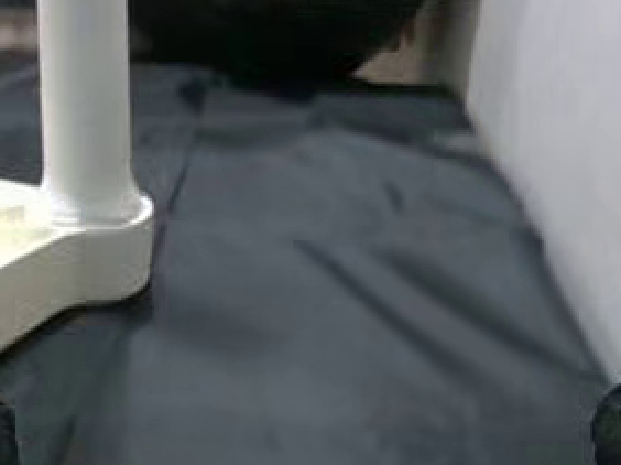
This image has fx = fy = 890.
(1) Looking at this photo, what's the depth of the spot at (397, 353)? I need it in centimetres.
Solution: About 37.7 centimetres
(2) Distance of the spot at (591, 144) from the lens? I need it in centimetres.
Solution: About 46.8 centimetres
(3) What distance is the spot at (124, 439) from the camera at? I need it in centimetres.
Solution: About 30.3 centimetres
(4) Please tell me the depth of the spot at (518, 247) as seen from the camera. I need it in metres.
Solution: About 0.490 metres
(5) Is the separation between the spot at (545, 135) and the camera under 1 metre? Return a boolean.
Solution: True
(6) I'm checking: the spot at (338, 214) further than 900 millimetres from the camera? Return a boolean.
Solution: False
